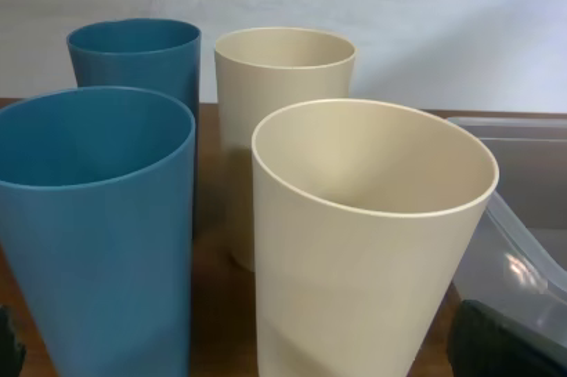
What's the along-axis gap between the gripper tips and the blue cup at (76, 158) in centimeters?
13.7

The container at (537, 265): how far in front of the fingers, along the direction the hand points in centimeters?
10.8

Is the blue cup at (76, 158) to the gripper's left or to its right?
left

Does the end effector need a leftward or rightward shift to align with the container at (537, 265)?
right

